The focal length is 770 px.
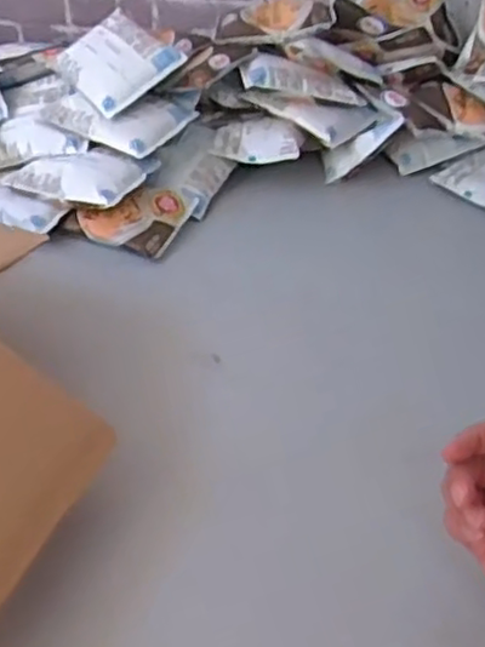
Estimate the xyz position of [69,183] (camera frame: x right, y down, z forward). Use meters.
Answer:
(-0.165, -0.132, 0.744)

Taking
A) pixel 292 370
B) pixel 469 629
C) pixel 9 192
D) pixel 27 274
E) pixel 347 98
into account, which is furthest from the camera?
pixel 347 98

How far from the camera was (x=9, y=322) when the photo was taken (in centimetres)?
64.1

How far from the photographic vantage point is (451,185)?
841 mm

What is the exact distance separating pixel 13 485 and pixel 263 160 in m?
0.479

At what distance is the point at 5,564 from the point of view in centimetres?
41.6

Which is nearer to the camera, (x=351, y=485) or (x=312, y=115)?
(x=351, y=485)

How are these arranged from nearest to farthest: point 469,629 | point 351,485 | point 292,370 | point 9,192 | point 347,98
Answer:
point 469,629 < point 351,485 < point 292,370 < point 9,192 < point 347,98

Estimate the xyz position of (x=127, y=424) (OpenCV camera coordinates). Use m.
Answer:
(-0.088, 0.078, 0.588)

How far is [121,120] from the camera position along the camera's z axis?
2.522 ft

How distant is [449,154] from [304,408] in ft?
1.417

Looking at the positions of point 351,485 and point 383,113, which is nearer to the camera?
point 351,485

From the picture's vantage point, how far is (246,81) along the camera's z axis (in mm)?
822

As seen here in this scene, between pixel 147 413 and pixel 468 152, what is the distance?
0.496 m

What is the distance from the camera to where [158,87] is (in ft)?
2.617

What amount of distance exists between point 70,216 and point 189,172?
13.5cm

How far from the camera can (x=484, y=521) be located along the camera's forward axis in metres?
0.422

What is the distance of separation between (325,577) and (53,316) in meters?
0.319

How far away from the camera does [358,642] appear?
0.478m

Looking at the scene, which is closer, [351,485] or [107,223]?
[351,485]

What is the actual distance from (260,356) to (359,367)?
0.080 m

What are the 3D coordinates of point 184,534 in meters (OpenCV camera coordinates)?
(-0.041, 0.152, 0.541)

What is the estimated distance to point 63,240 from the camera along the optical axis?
73.3cm
